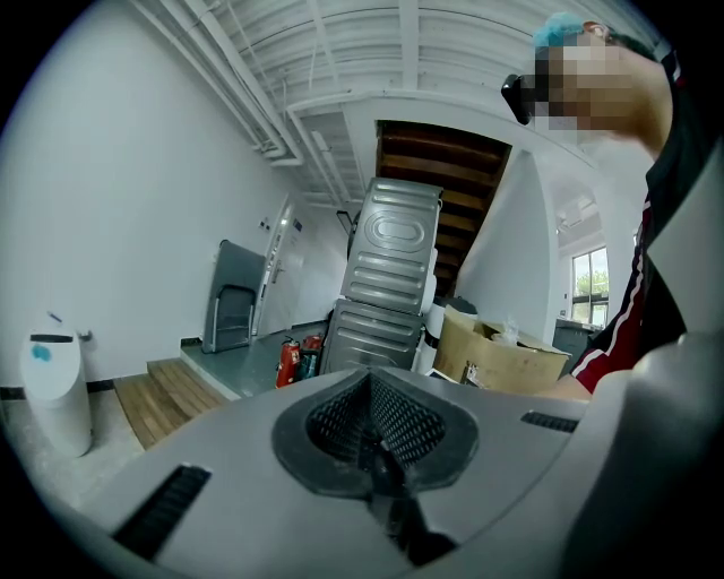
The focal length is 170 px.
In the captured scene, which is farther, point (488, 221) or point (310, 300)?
point (310, 300)

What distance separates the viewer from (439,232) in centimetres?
203.4

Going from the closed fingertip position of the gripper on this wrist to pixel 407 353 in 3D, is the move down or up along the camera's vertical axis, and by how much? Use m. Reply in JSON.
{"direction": "down", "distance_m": 0.326}

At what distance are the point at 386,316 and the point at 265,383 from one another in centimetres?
120.1

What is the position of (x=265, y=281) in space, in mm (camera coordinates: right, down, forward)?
(-1385, -73, 2177)

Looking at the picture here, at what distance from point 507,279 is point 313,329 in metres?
3.14

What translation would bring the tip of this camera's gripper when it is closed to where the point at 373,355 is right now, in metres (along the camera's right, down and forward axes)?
(0.042, 0.341, 0.816)

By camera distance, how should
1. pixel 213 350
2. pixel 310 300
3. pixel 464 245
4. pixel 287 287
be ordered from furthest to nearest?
pixel 310 300
pixel 287 287
pixel 464 245
pixel 213 350

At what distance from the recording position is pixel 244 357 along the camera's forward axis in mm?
1475

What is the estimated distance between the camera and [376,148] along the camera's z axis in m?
1.43

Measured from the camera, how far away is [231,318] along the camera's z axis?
4.894 feet

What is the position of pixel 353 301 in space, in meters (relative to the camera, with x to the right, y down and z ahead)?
(-0.067, 0.089, 0.995)

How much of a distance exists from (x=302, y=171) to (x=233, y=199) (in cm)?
115.0

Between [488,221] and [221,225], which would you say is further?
[488,221]

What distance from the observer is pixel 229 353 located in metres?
1.43

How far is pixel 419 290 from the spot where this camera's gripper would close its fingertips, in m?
0.89

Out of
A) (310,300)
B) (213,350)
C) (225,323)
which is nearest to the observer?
(213,350)

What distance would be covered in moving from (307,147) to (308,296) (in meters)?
2.60

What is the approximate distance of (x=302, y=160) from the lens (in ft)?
5.30

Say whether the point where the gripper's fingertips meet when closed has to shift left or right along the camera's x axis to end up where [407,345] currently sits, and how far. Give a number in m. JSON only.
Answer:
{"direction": "right", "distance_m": 0.232}

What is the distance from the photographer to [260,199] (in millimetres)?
1763

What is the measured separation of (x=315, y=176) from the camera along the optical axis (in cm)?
213.6

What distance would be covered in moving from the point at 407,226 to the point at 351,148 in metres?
1.56

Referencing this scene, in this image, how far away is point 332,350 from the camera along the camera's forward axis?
0.96 meters

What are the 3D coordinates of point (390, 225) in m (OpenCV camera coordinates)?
(0.157, -0.370, 1.000)

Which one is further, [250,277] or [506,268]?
[250,277]

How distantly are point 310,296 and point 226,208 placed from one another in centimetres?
231.1
